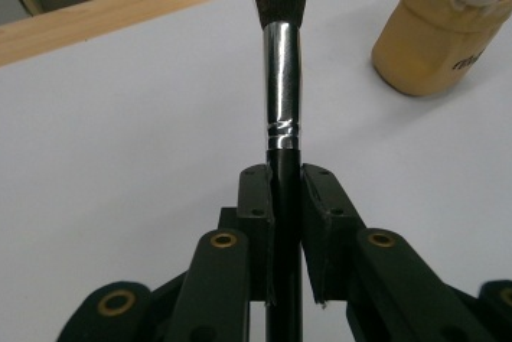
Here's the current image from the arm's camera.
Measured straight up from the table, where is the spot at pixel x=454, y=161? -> About 0.0 centimeters
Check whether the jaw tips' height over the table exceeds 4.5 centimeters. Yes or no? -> Yes
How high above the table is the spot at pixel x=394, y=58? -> About 2.5 centimeters
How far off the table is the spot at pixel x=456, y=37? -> About 5.7 centimeters
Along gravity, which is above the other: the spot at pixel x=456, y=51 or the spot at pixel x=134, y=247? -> The spot at pixel x=456, y=51
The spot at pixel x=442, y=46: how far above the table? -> About 4.8 centimeters
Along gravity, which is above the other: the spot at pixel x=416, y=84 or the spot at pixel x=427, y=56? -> The spot at pixel x=427, y=56
